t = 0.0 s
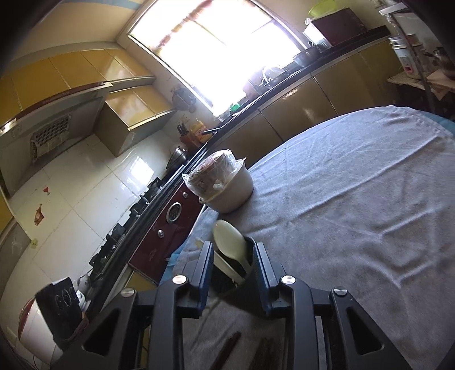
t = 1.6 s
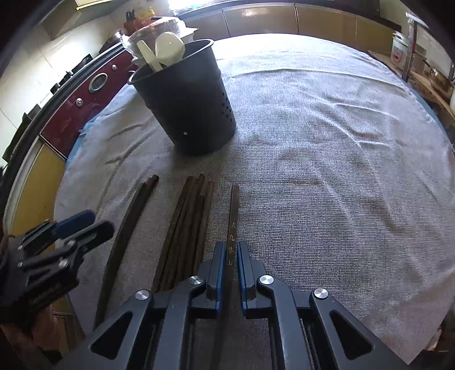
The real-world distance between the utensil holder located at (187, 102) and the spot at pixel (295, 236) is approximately 133 millimeters.
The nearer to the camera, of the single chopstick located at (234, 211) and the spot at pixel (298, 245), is the spot at pixel (298, 245).
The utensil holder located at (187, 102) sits 121 millimeters from the camera.
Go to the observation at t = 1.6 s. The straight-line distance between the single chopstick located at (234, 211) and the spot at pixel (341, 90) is 242 millimeters.
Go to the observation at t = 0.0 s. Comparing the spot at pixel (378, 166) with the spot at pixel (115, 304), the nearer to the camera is the spot at pixel (115, 304).
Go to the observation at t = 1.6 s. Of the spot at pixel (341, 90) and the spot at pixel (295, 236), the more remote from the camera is the spot at pixel (341, 90).
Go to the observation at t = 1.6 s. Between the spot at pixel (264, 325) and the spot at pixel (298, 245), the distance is 66 millimeters.
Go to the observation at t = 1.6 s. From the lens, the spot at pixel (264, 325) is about 101 millimeters away.
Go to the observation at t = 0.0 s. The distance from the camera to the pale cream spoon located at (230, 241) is 211 millimeters.
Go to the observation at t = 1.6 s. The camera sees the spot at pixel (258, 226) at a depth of 134 millimeters.
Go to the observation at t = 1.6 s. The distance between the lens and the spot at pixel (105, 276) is 144 millimeters.
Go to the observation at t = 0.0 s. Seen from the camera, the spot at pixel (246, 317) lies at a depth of 222 millimeters.
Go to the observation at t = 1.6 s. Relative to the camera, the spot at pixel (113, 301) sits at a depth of 131 millimeters.
